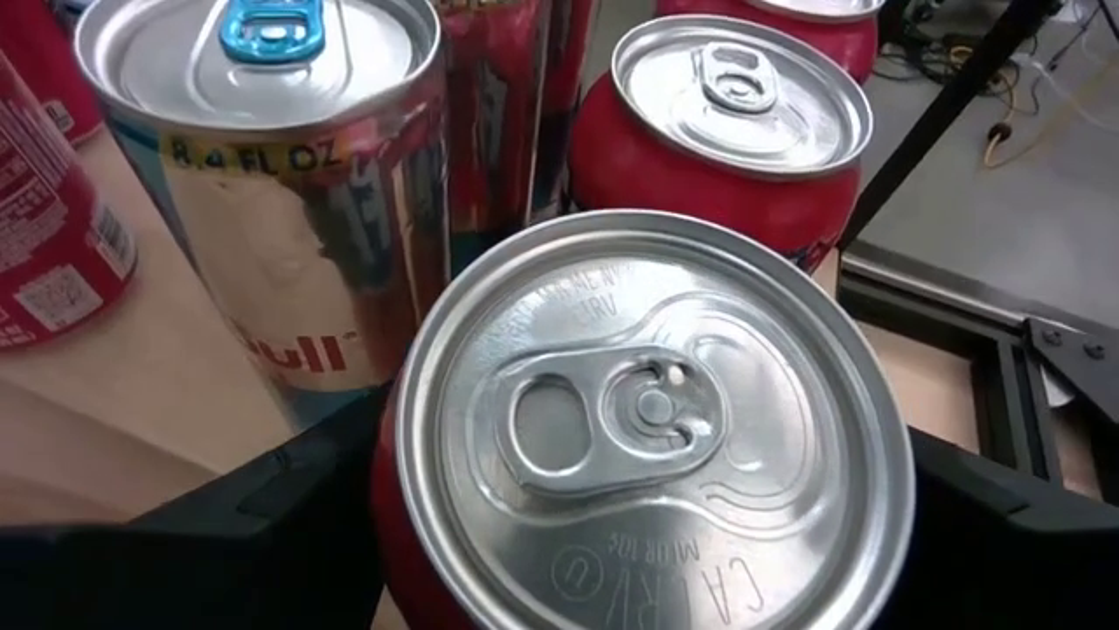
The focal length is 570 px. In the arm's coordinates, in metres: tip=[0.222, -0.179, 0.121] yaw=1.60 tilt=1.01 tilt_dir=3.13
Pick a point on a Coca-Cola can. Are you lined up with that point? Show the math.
Coca-Cola can: at (67, 245)
Where the gripper would land if lowered vertically: (609, 406)
Gap right in the image ~ -0.159 m
Gap up in the image ~ 0.070 m
Image right, in the arm's axes = (cos(yaw), sin(yaw)) = (cos(1.60), sin(1.60)) = (-0.029, 1.000)
Image up, in the arm's axes = (-sin(yaw), cos(yaw)) = (-1.000, -0.029)
Move = gap right * image right + gap up * image up = -0.159 * (-0.029, 1.000) + 0.070 * (-1.000, -0.029) = (-0.065, -0.161) m
Goal = tip + move = (0.222, -0.179) + (-0.065, -0.161) = (0.157, -0.340) m
Distance to move = sqrt((-0.065)**2 + (-0.161)**2) = 0.174 m
Lined up (within 0.02 m)? 0.174 >= 0.02, so no
